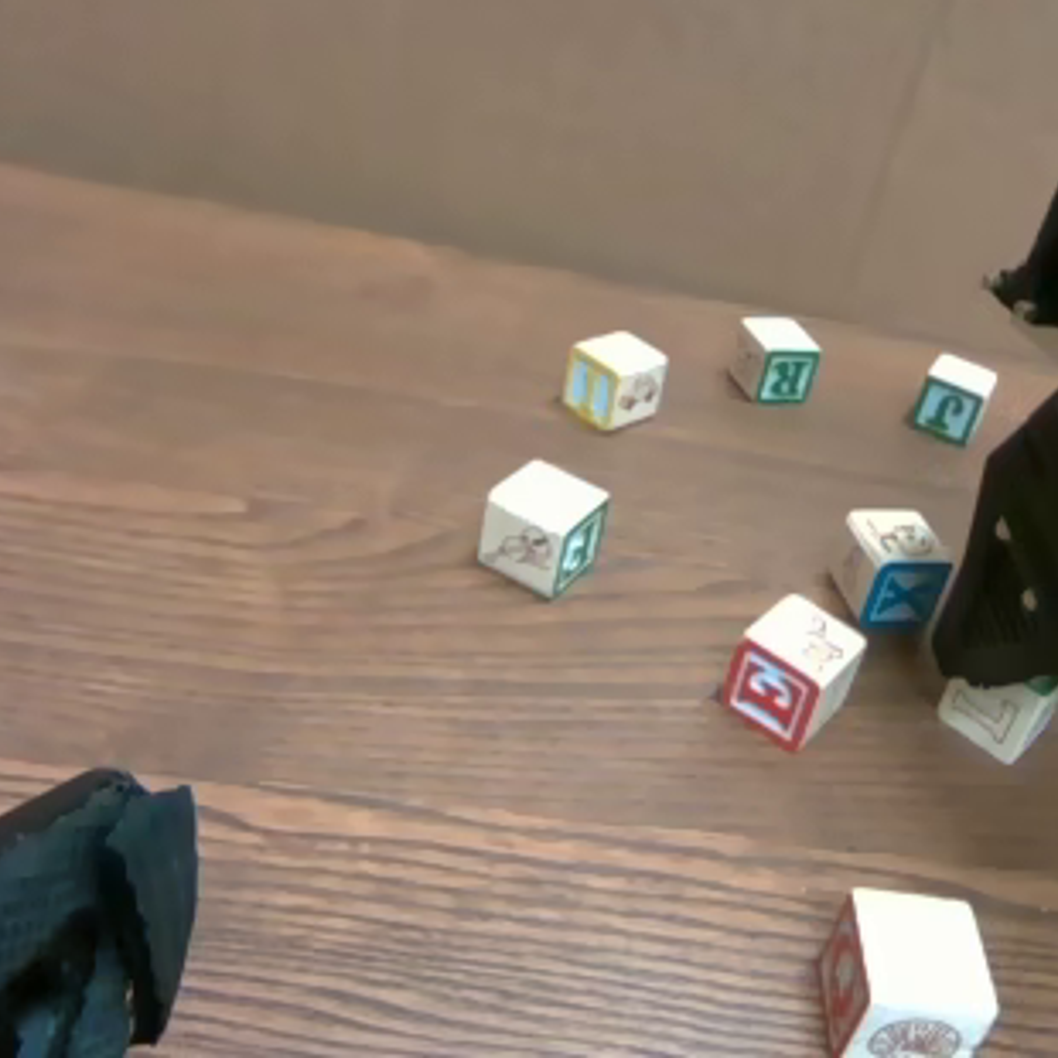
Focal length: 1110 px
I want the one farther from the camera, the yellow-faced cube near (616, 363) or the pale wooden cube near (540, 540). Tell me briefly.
The yellow-faced cube, I'd say.
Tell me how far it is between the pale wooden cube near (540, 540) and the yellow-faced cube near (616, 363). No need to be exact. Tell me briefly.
approx 5 inches
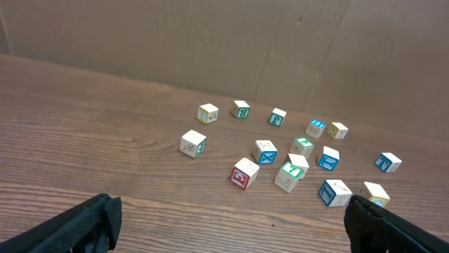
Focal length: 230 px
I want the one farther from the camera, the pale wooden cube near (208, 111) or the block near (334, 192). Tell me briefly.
The pale wooden cube, I'd say.
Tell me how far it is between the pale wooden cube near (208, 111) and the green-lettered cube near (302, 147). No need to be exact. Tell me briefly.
approx 8 inches
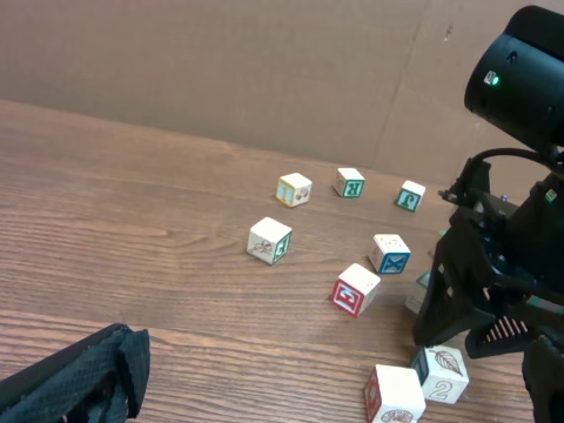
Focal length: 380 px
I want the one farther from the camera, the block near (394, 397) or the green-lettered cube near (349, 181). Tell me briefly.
The green-lettered cube, I'd say.
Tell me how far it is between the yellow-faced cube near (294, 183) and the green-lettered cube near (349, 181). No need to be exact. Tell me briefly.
approx 3 inches
